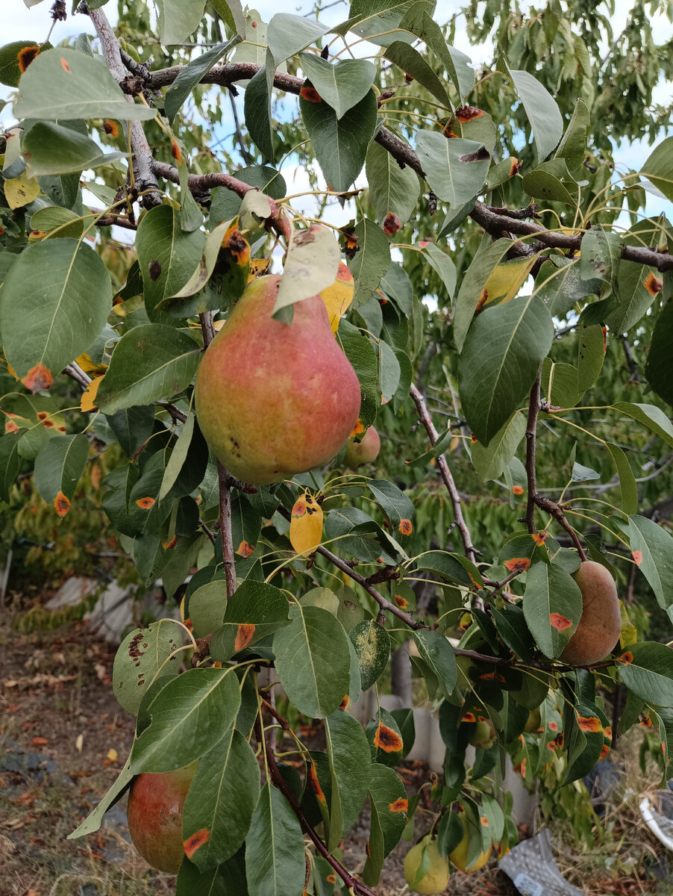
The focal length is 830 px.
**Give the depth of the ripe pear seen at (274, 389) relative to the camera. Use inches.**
approx. 15.2 inches

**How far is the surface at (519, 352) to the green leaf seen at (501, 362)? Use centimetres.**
approx. 1.0 centimetres

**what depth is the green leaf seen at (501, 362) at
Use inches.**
approx. 16.2 inches

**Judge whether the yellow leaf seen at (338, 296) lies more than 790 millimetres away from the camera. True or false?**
false

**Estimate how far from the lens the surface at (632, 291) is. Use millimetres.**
approx. 496 millimetres

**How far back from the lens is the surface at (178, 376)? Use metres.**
approx. 0.438 metres

